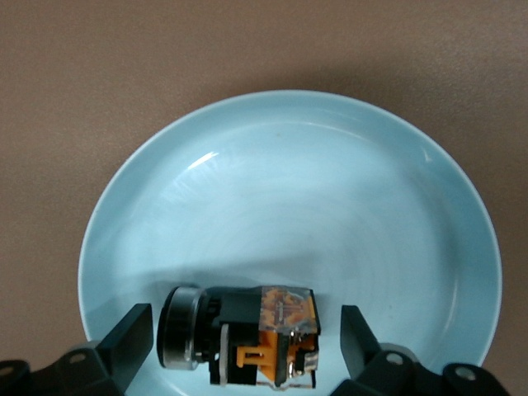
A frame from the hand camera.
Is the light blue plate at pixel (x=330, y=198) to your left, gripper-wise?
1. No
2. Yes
1. No
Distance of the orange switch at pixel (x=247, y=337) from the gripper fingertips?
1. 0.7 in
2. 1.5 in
2. 1.5 in
